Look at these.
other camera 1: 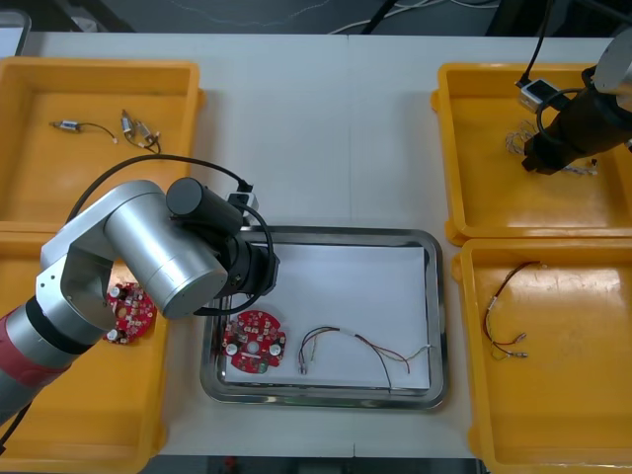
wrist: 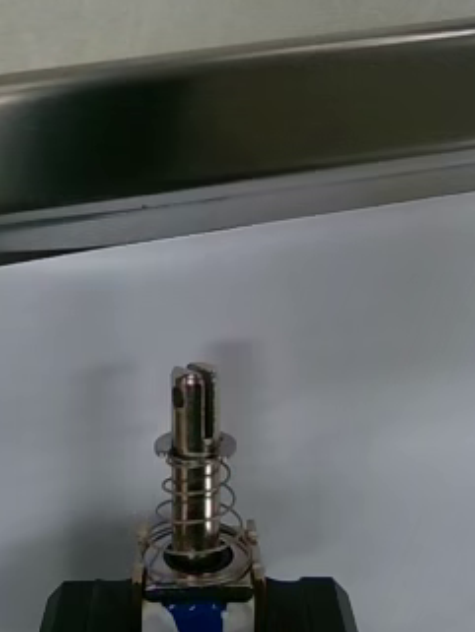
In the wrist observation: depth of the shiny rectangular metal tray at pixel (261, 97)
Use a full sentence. The shiny rectangular metal tray at pixel (261, 97) lies at roughly 67 mm from the camera.
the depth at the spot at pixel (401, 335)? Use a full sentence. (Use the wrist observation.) The distance between the lens and the spot at pixel (401, 335) is 110 mm.
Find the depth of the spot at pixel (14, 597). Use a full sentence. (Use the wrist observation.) The spot at pixel (14, 597) has a depth from the camera of 110 mm.
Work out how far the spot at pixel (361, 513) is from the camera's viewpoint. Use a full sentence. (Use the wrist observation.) The camera's distance to the spot at pixel (361, 513) comes out to 119 mm.
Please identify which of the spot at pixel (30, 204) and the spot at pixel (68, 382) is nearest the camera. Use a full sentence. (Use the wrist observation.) Of the two, the spot at pixel (30, 204) and the spot at pixel (68, 382), the one nearest the camera is the spot at pixel (30, 204).
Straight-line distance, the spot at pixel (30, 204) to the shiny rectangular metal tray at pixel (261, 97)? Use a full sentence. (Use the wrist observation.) The distance separating the spot at pixel (30, 204) and the shiny rectangular metal tray at pixel (261, 97) is roughly 22 mm.
